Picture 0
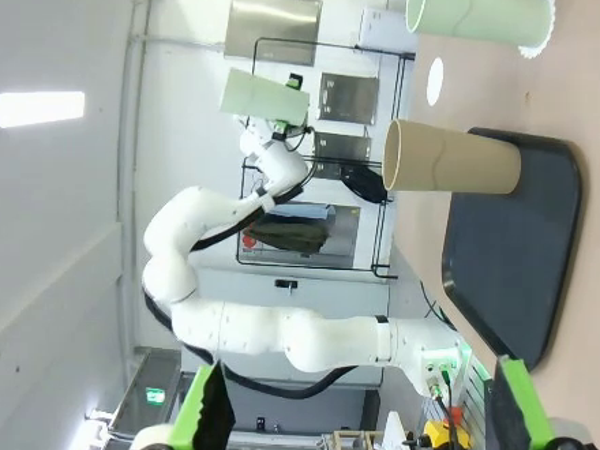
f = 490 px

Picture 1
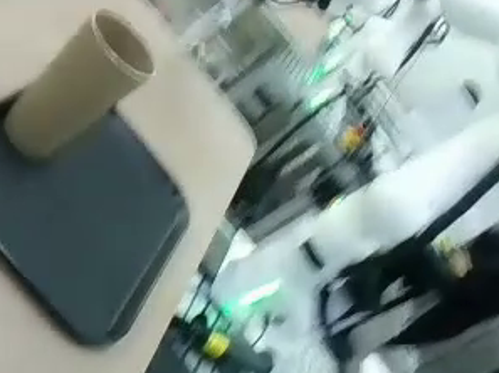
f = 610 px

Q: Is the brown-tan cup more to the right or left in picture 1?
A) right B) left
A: B)
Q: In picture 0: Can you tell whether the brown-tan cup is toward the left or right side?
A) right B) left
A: A)
